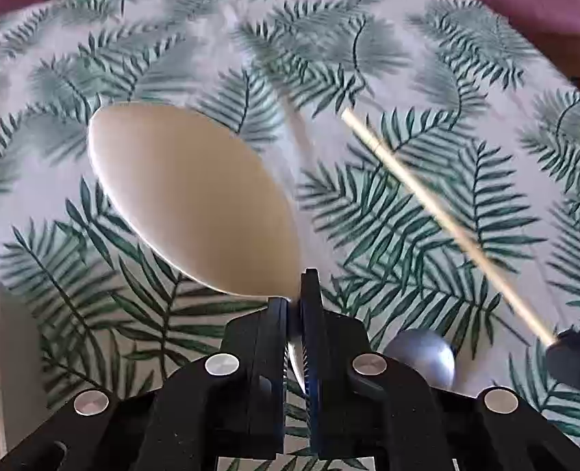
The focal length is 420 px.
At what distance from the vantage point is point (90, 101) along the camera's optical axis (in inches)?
12.46

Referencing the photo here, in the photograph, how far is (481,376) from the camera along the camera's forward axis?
21.5cm

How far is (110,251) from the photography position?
24.4cm

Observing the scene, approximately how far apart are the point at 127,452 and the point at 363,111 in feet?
1.015

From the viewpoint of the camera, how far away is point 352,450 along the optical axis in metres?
0.072

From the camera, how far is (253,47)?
0.371m

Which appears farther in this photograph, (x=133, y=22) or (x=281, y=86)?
(x=133, y=22)

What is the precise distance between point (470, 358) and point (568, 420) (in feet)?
0.266

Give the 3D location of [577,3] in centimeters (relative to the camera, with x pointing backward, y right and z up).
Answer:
(-80.5, 78.2, 59.3)

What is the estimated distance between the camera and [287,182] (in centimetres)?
28.4

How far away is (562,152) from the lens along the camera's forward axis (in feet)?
1.056

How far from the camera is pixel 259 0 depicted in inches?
16.84

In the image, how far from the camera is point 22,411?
0.511ft

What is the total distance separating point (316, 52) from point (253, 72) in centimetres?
6.9

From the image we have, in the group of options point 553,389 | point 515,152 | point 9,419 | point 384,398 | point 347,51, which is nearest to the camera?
point 384,398

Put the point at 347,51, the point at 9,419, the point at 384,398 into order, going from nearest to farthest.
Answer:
the point at 384,398, the point at 9,419, the point at 347,51

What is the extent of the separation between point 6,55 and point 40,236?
0.265 m

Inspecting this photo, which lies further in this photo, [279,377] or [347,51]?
[347,51]

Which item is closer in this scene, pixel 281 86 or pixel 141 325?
pixel 141 325

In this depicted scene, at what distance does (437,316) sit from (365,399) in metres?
0.173

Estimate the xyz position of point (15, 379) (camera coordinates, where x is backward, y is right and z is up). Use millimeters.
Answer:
(-159, -127, -73)

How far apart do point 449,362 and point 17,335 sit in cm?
21.9

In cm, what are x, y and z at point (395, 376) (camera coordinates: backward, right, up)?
(-8.0, 2.1, -2.9)
